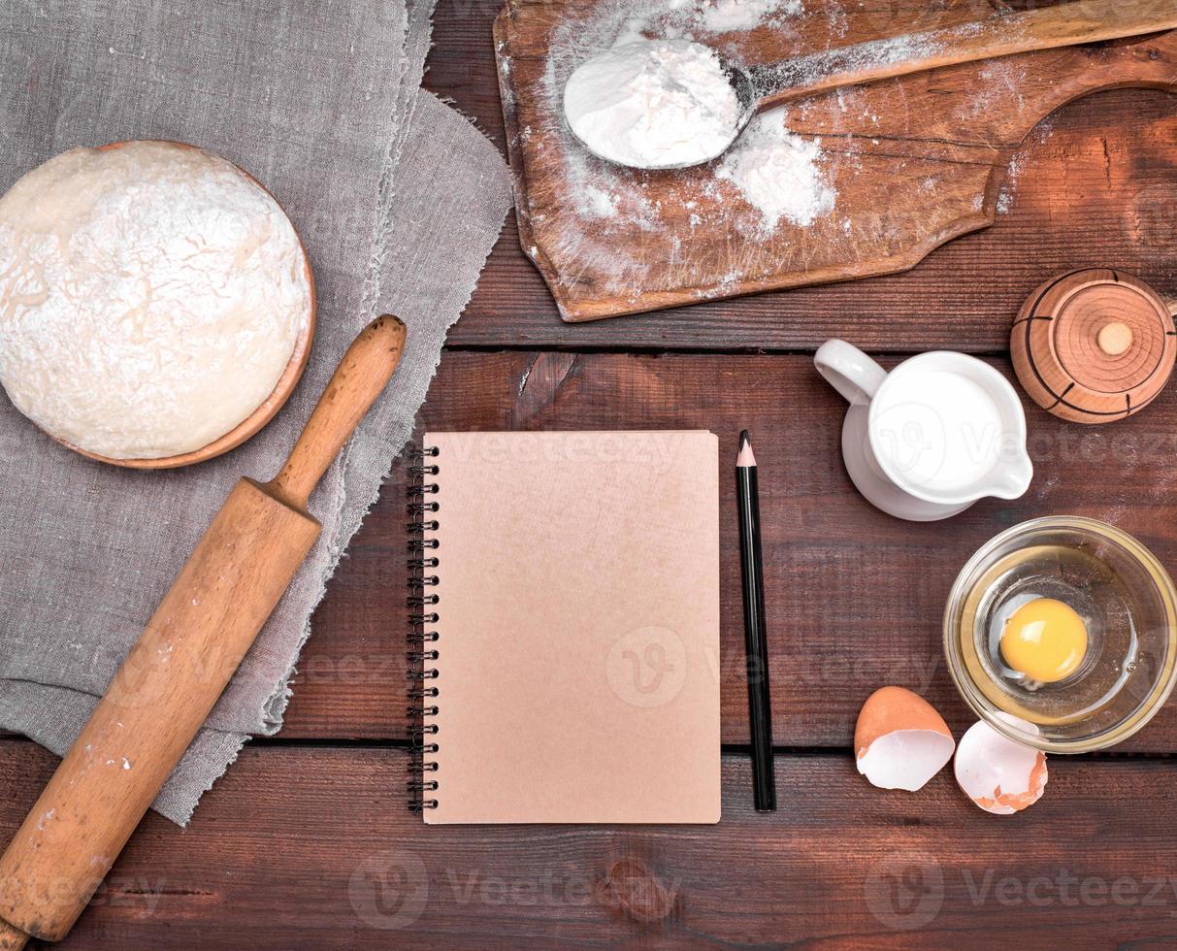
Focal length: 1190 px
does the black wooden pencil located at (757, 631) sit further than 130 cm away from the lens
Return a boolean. False
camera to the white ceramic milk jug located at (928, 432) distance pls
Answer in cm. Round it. 53
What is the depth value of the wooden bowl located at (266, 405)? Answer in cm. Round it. 52
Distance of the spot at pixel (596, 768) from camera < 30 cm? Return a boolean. False
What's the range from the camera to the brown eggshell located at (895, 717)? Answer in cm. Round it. 54
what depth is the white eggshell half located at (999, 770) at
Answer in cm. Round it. 54
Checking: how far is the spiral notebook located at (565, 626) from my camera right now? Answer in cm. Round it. 55
